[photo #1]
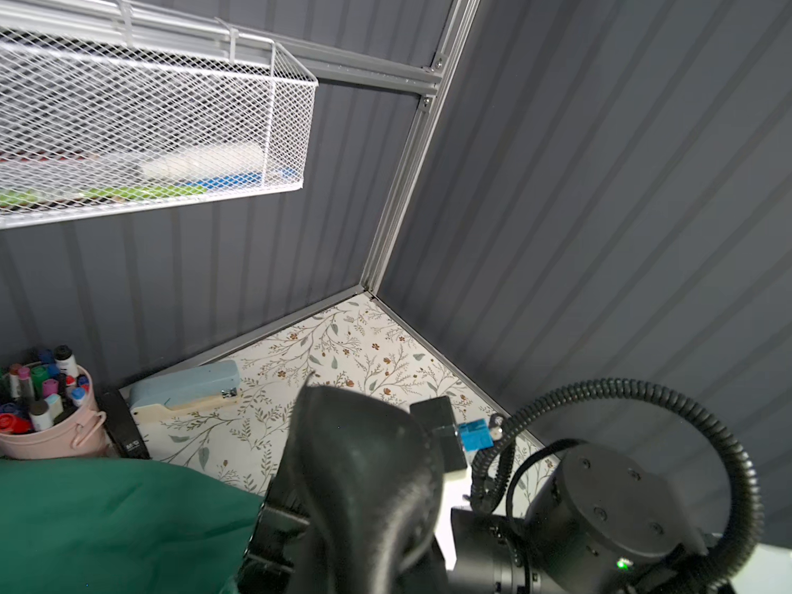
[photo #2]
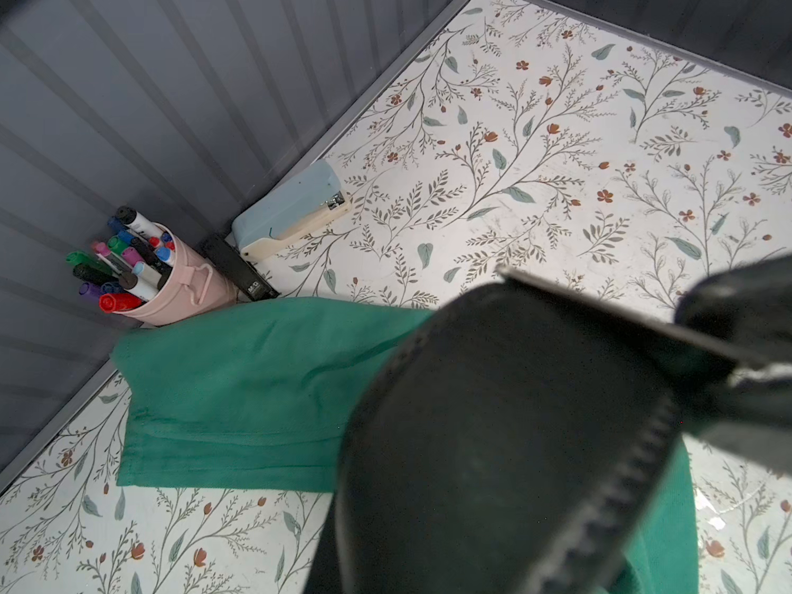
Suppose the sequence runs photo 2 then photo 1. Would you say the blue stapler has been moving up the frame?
no
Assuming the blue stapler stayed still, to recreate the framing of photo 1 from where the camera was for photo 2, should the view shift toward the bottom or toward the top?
toward the top
